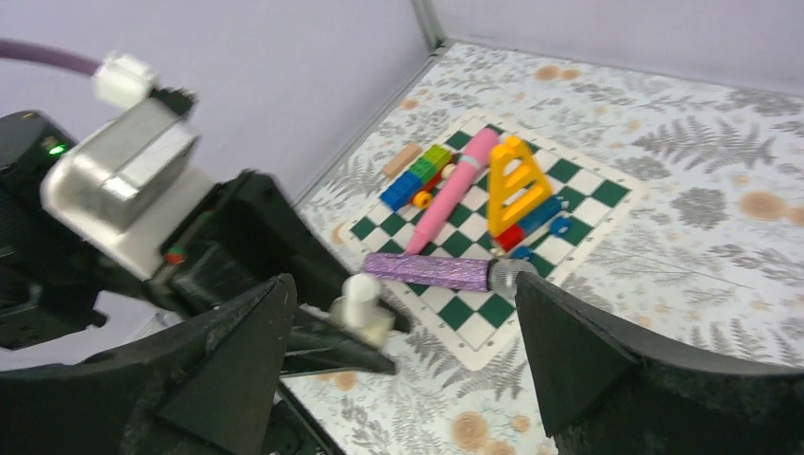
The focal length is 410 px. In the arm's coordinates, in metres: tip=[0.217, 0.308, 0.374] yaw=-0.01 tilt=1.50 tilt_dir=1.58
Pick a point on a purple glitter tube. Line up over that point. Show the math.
Purple glitter tube: pixel (445, 272)
Spot straight below the gripper: (535, 440)
Gap right in the image ≈ -0.073 m
Gap up in the image ≈ 0.195 m
Image right, in the arm's axes = (cos(yaw), sin(yaw)) = (cos(-0.01), sin(-0.01)) = (1.000, -0.010)
Image up, in the arm's axes = (-sin(yaw), cos(yaw)) = (0.010, 1.000)
Move = gap right * image right + gap up * image up = -0.073 * (1.000, -0.010) + 0.195 * (0.010, 1.000) = (-0.071, 0.196) m
Goal = tip + move = (0.217, 0.308) + (-0.071, 0.196) = (0.146, 0.504) m
Distance to move = sqrt((-0.071)^2 + 0.196^2) = 0.208 m
Already lined up (within 0.02 m)? 0.208 >= 0.02, so no
